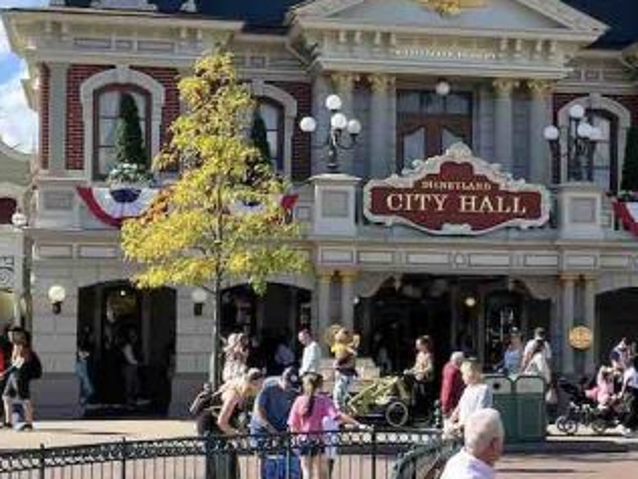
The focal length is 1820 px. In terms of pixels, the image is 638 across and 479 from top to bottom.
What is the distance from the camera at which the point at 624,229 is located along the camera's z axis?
31.9m

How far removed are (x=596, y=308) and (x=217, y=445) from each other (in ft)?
66.2

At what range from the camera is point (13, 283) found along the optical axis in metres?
30.3

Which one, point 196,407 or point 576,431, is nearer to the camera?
point 196,407

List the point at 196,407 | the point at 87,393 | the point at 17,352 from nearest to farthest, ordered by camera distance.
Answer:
the point at 196,407, the point at 17,352, the point at 87,393

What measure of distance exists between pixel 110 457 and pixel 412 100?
67.8 ft

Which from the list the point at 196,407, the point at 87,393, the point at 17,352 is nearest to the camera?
the point at 196,407

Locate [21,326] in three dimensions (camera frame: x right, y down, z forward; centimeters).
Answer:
(-500, 146, 3085)

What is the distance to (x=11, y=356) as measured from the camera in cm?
2849

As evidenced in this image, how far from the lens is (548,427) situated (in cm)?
2646

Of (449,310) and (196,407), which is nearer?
(196,407)

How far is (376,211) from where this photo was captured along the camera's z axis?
30.8 metres

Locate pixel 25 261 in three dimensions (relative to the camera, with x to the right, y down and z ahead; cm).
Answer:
(-505, 38, 3161)

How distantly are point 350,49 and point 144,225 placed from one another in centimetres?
646

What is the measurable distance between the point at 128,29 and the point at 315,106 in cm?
374

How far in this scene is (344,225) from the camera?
30485 millimetres

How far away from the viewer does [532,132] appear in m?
33.8

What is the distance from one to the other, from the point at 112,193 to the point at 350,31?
17.7ft

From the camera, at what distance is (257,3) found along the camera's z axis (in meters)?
34.3

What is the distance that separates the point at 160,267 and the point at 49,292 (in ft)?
10.9

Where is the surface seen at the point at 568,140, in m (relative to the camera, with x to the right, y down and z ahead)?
(4.76, -1.89, 34.55)

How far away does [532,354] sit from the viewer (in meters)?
25.4
